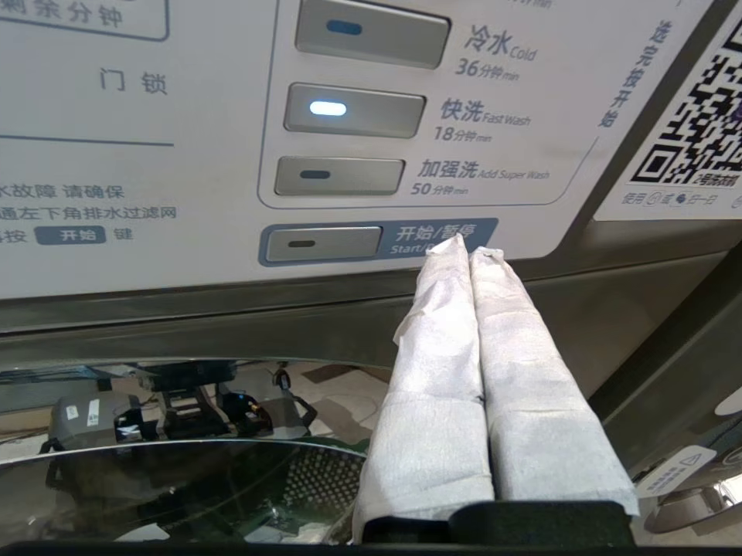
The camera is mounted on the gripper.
In the real world, how long is the Fast Wash button @ [353, 111] (inches)? No need to be exact.
1in
What distance separates the Fast Wash button @ [353, 111] from the camera (inches)? No need to be exact.
4in
